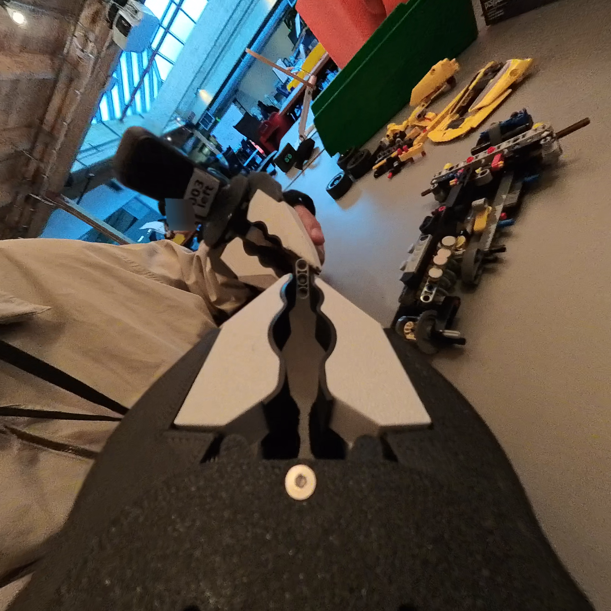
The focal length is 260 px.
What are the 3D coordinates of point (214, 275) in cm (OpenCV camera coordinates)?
(-15.3, -5.1, 43.3)

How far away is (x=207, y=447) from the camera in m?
0.059

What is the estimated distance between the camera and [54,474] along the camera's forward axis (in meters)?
0.242

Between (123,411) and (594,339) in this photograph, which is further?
(123,411)

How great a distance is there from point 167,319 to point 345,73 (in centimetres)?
65.6

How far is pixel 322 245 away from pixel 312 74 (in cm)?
285.0

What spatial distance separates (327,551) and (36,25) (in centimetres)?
563.0

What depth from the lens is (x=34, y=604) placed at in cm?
3.9

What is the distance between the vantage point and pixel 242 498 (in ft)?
0.155

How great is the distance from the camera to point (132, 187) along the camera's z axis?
19.7 centimetres

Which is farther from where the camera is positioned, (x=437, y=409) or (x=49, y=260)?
(x=49, y=260)

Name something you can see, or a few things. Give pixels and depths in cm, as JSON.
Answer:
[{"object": "green board", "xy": [380, 92], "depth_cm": 45.3}, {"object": "long brick-built car chassis", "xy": [463, 238], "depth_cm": 19.6}]

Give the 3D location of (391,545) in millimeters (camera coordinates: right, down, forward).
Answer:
(14, 39, 42)

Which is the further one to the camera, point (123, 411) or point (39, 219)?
point (39, 219)

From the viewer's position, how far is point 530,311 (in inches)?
5.93

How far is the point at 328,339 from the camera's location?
0.098 meters

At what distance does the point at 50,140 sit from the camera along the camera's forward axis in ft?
13.555

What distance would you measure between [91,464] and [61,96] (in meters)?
5.914
